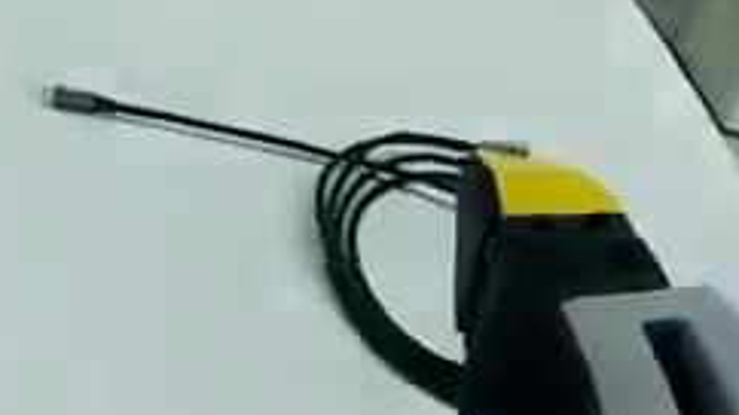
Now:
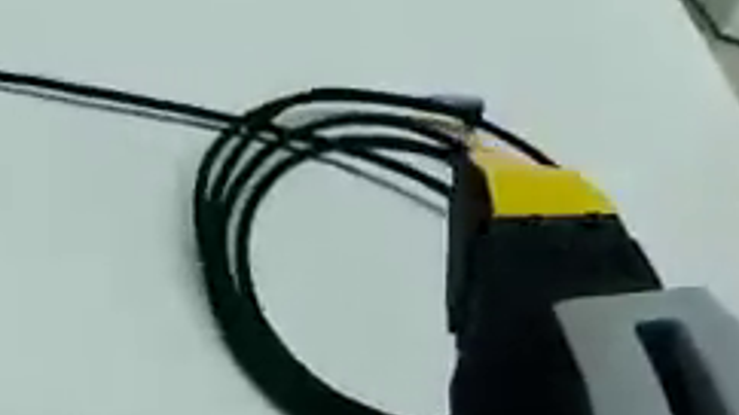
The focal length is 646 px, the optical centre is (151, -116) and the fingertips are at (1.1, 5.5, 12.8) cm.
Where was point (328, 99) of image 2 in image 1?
[407, 141]
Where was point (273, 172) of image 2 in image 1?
[367, 197]
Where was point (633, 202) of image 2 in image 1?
[642, 218]
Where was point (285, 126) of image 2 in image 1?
[374, 161]
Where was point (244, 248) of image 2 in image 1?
[355, 256]
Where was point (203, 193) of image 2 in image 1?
[321, 212]
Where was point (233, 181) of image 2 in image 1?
[340, 203]
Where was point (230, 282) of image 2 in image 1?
[352, 281]
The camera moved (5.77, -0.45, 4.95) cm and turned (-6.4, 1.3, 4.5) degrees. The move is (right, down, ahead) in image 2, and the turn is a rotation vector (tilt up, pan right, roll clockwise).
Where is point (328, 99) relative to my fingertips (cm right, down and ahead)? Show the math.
Match in image 1: (407, 141)
Lens distortion: too large to triangulate
Depth by eye ≈ 26.3 cm
Right of the camera ≈ 7.7 cm
Down from the camera ≈ 9.4 cm
Offset = (right, down, depth) − fingertips = (7.7, 9.4, 26.3) − (1.1, 5.5, 12.8) = (6.6, 3.9, 13.5) cm
Would the fingertips close on that exact spot? no
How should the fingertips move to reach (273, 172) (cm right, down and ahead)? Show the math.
Match in image 1: (367, 197)
Lens distortion: too large to triangulate
Depth by eye ≈ 22.5 cm
Right of the camera ≈ 4.6 cm
Down from the camera ≈ 11.0 cm
Offset = (right, down, depth) − fingertips = (4.6, 11.0, 22.5) − (1.1, 5.5, 12.8) = (3.5, 5.5, 9.7) cm
Would the fingertips close on that exact spot? no
